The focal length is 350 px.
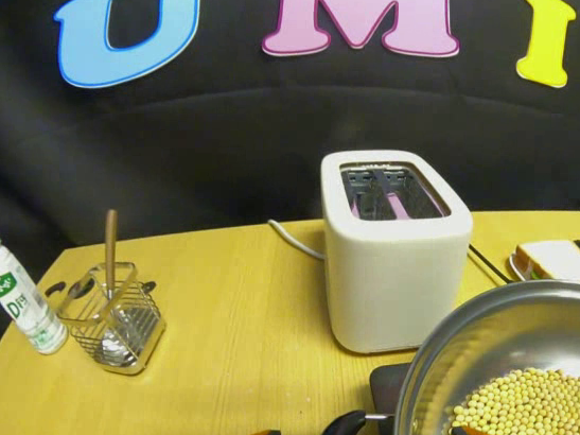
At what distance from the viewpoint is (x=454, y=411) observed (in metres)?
0.175

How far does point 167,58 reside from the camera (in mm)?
543

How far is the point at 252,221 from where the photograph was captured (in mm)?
735

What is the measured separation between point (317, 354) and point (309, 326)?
0.047 metres

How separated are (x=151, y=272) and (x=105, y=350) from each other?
0.704ft

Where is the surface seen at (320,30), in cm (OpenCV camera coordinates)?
(2.7, -38.6, 52.8)

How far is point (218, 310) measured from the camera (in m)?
0.419

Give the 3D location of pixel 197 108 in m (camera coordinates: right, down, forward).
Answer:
(-0.182, -0.237, 0.606)

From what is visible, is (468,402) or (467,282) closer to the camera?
(468,402)

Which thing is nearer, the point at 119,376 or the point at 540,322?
the point at 540,322

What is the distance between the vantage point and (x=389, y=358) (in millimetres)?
311

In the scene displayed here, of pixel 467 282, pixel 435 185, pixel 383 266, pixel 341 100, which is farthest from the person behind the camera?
pixel 341 100

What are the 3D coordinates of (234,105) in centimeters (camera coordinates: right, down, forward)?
(-11.2, -23.9, 60.8)

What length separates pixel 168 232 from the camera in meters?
0.738

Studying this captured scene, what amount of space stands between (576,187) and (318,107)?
68.7cm

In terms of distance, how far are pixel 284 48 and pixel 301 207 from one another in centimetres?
37.0

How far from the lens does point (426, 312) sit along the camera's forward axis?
0.920 feet

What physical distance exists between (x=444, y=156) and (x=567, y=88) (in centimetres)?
36.7

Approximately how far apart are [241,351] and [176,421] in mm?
117

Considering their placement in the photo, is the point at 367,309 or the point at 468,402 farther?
the point at 367,309

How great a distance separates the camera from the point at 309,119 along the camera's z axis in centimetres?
62.4

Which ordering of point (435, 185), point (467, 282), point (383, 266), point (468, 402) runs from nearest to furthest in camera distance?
point (468, 402) → point (383, 266) → point (435, 185) → point (467, 282)

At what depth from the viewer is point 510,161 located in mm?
646
